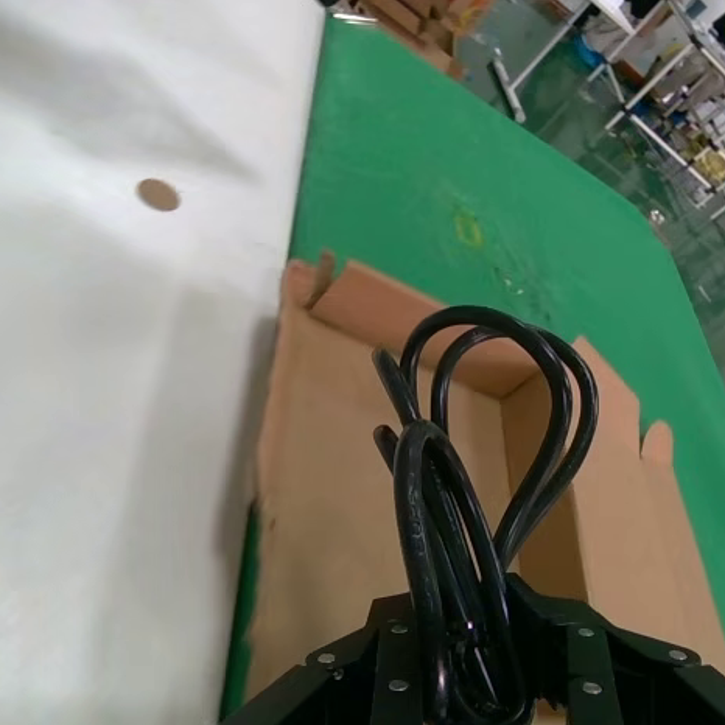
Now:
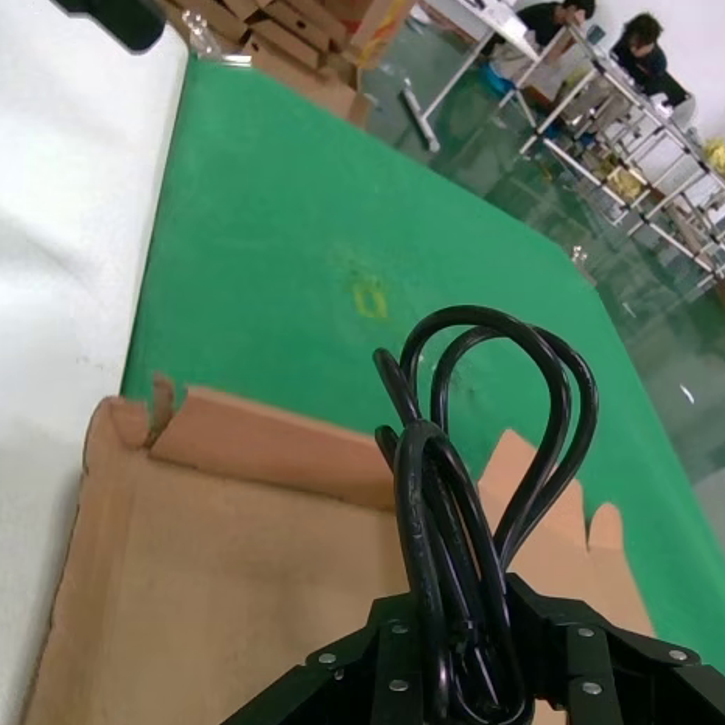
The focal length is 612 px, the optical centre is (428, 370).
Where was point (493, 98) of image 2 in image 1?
[583, 72]
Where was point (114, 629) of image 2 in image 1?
[291, 422]
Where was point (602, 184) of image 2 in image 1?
[689, 165]
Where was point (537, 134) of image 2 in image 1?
[625, 110]
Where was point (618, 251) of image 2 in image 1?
[699, 235]
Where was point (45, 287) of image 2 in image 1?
[234, 188]
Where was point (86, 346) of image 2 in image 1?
[262, 234]
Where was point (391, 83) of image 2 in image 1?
[482, 52]
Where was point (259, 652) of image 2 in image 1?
[383, 462]
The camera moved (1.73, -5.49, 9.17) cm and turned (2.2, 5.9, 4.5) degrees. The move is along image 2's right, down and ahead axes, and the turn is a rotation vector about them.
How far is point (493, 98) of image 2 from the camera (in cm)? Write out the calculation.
In image 1: (583, 72)
Lens distortion: small
Corrected for the turn = (583, 72) rotated by (-2.2, -5.9, -4.5) degrees = (493, 97)
Shift in y = 97 - 98 = -1 px, too small to triangulate
Depth ~ 468.7 cm
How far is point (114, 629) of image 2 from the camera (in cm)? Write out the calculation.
In image 1: (291, 422)
Lens distortion: small
Corrected for the turn = (291, 422) rotated by (-2.2, -5.9, -4.5) degrees = (228, 461)
Shift in y = 461 - 629 = -168 px
Pixels from centre = 461 - 370 = 91 px
Depth = (focal length * move down - pixels from centre * move ahead) / shift = (612 * (-5.49) - 91 * 9.17) / (-168) = (-3359.88 - 834.47) / (-168) = -4194.35 / (-168) = 25.0 cm
